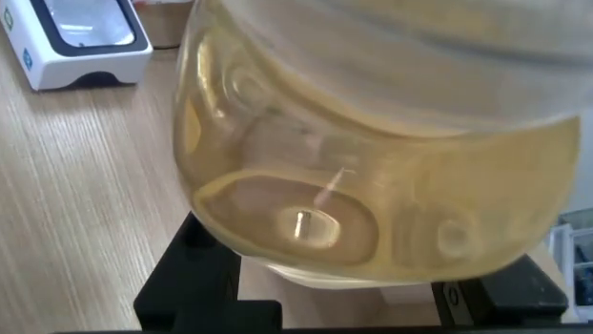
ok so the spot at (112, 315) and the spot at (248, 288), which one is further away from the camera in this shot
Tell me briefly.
The more distant is the spot at (248, 288).

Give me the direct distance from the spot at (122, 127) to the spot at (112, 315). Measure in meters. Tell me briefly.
Around 0.209 m, point to point.

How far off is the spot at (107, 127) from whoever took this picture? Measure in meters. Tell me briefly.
Its depth is about 0.363 m.

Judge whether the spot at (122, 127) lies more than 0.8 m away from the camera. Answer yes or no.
No.

